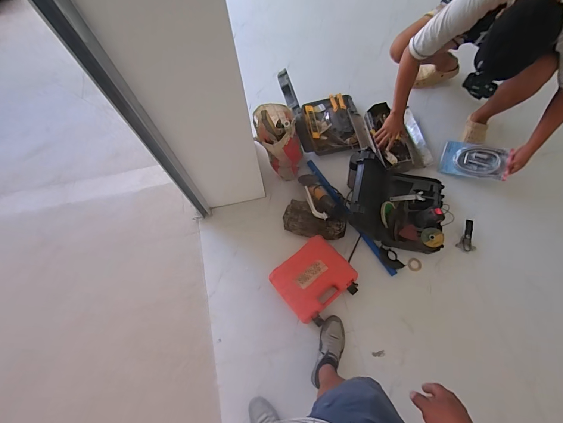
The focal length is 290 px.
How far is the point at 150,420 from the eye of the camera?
1202 millimetres

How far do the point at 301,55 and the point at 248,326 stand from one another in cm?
162.1

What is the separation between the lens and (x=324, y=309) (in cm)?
122.0

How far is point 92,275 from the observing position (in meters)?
1.494

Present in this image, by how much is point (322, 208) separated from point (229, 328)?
2.188ft

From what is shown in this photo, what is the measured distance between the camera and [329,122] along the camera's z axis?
1618 mm

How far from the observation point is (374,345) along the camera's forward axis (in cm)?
121.1

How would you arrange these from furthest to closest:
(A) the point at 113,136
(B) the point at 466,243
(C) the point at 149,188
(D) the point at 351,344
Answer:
(A) the point at 113,136, (C) the point at 149,188, (B) the point at 466,243, (D) the point at 351,344

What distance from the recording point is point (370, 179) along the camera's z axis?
4.509 feet

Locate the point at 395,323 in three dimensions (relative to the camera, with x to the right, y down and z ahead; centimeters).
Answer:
(47.9, 47.1, 123.3)

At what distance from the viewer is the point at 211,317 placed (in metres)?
1.273

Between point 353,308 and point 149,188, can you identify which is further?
point 149,188

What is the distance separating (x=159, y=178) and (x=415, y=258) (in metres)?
1.301

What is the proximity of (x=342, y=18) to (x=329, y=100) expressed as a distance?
2.327 ft

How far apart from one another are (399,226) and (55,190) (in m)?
1.844

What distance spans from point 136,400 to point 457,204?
5.451ft

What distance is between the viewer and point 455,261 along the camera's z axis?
1309 mm

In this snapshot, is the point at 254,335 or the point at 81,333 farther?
the point at 81,333

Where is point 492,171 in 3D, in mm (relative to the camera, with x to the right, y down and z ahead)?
(998, -190, 1384)

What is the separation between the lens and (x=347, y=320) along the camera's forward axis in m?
1.234

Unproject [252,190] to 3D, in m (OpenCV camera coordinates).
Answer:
(-0.137, -0.100, 1.382)

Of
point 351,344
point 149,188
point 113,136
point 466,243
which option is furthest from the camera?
point 113,136

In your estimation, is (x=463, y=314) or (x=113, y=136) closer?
(x=463, y=314)
